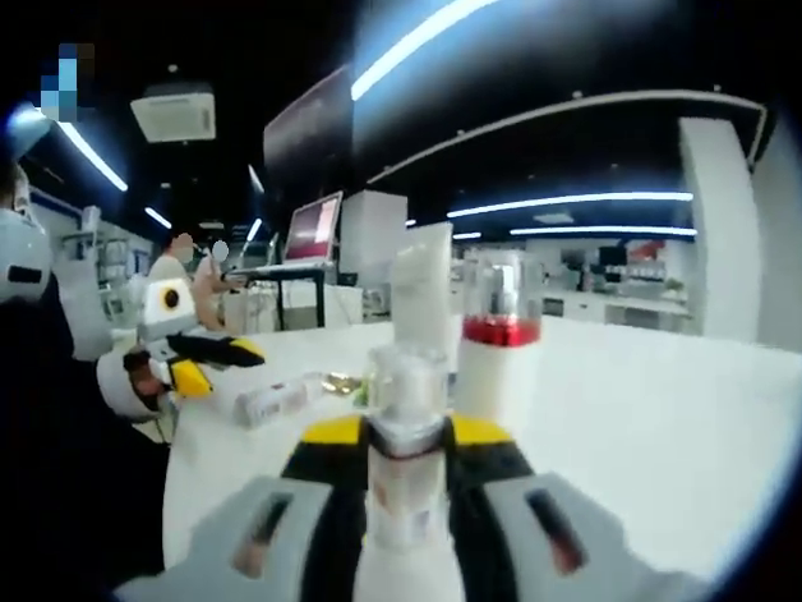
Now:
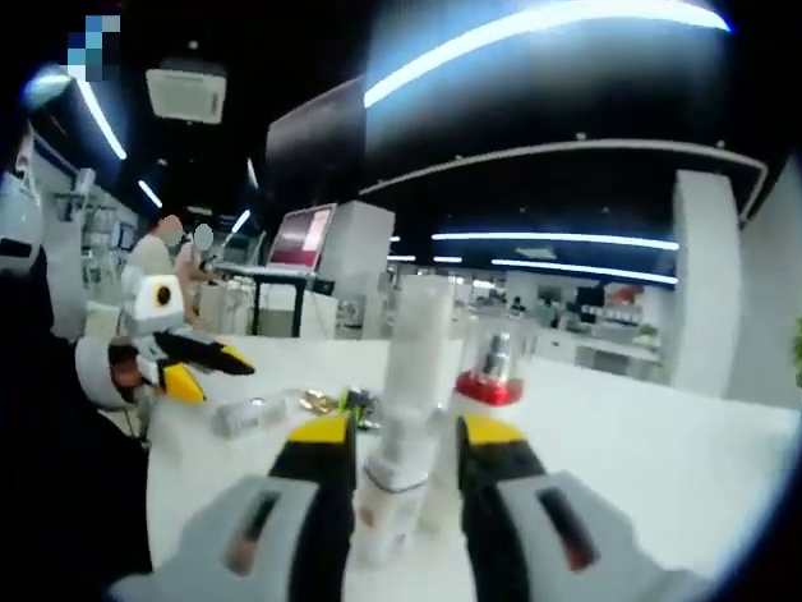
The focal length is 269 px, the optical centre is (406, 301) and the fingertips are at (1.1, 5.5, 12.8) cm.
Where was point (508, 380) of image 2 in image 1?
[520, 317]
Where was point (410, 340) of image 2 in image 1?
[408, 295]
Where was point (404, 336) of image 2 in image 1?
[401, 291]
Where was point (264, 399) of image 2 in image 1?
[284, 385]
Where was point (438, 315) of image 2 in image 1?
[434, 267]
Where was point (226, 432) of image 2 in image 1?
[247, 422]
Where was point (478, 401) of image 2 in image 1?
[489, 345]
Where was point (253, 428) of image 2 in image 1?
[274, 415]
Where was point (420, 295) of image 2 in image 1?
[413, 252]
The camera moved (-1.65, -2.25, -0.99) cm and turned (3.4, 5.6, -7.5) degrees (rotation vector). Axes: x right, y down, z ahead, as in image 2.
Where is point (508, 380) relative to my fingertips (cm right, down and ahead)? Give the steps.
Match in image 1: (520, 317)
Lens distortion: too large to triangulate
Depth by eye ≈ 14.4 cm
Right of the camera ≈ 6.0 cm
Down from the camera ≈ 4.6 cm
From the fingertips = (right, down, depth) - fingertips = (6.0, 4.6, 14.4) - (1.1, 5.5, 12.8) = (4.9, -0.9, 1.6) cm
Between the fingers? no
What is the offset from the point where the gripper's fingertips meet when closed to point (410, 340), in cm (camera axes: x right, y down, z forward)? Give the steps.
Match in image 1: (408, 295)
Lens distortion: small
Corrected for the turn = (408, 295) rotated by (-3.4, -5.6, 7.5) degrees = (381, 310)
Disparity in y = 310 - 340 = -30 px
Pixels from centre = 310 - 301 = 9 px
Depth = (focal length * move down - pixels from centre * move ahead) / disparity = (269 * (-2.25) - 9 * (-0.99)) / (-30) = (-605.25 - (-8.91)) / (-30) = -596.34 / (-30) = 19.9 cm
Right of the camera = (x - centre x) * depth / focal length = (410 - 406) * 19.9 / 269 = 0.3 cm
Down from the camera = (y - centre y) * depth / focal length = (340 - 301) * 19.9 / 269 = 2.9 cm
From the fingertips = (right, down, depth) - fingertips = (0.3, 2.9, 19.9) - (1.1, 5.5, 12.8) = (-0.8, -2.6, 7.1) cm
Between the fingers? no
